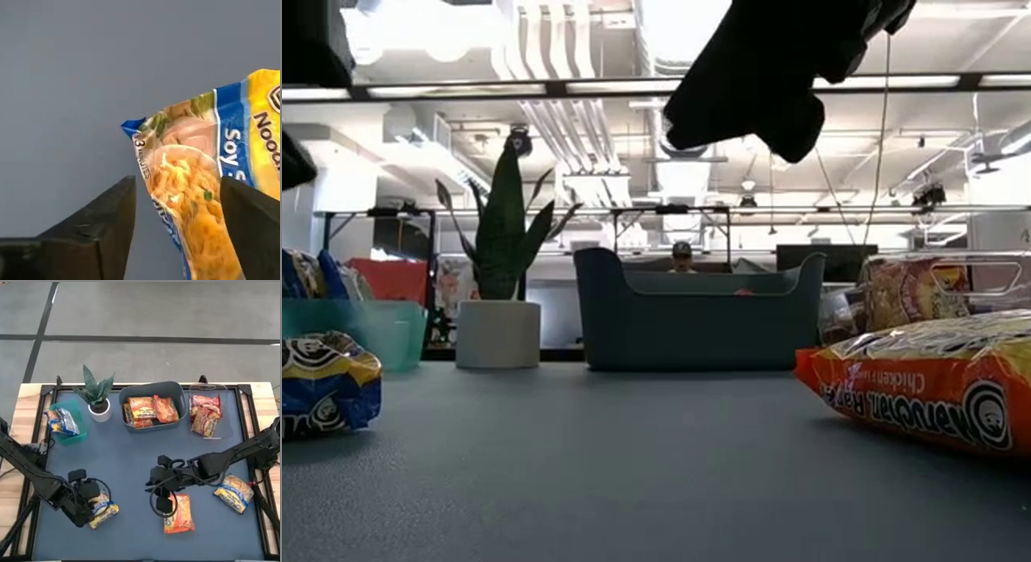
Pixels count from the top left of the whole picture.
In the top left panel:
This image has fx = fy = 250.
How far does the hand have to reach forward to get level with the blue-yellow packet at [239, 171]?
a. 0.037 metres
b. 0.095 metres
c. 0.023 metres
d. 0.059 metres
c.
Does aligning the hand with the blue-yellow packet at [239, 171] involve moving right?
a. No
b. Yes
b.
